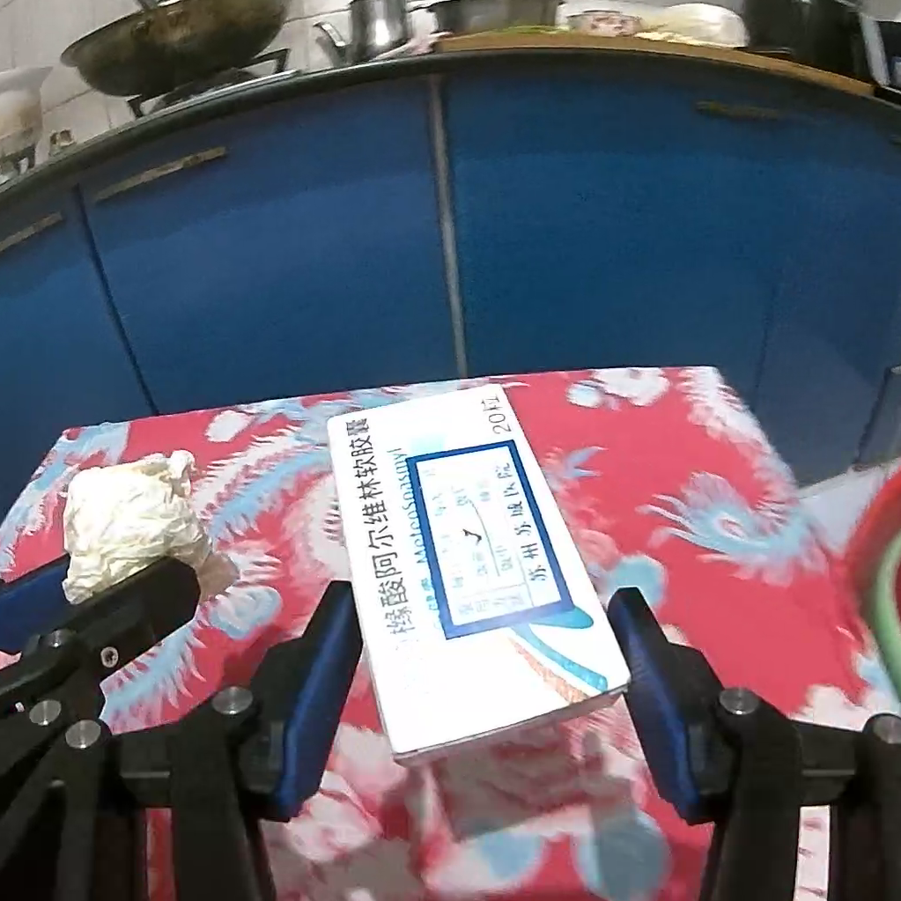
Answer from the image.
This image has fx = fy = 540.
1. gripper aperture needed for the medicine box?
I'd put it at 4.5 centimeters.
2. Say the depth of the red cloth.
Around 28.7 centimeters.
